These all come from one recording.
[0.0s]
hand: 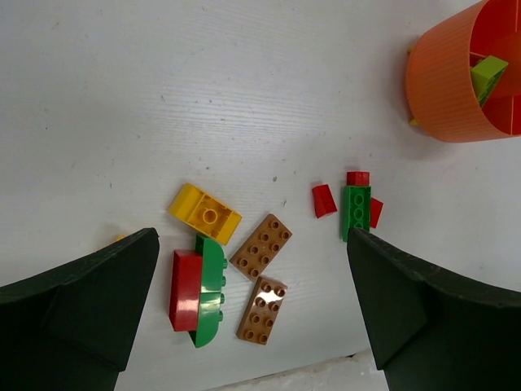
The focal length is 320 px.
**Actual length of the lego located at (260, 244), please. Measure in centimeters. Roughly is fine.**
6

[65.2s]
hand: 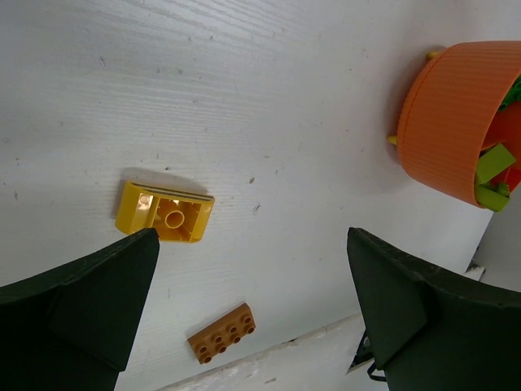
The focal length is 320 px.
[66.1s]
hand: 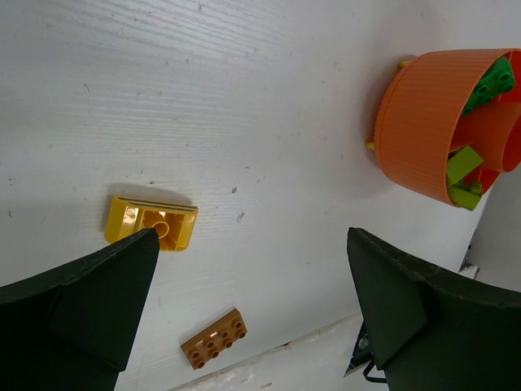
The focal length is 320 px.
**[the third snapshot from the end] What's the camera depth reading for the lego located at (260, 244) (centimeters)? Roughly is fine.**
32

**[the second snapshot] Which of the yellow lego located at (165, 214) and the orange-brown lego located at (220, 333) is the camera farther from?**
orange-brown lego

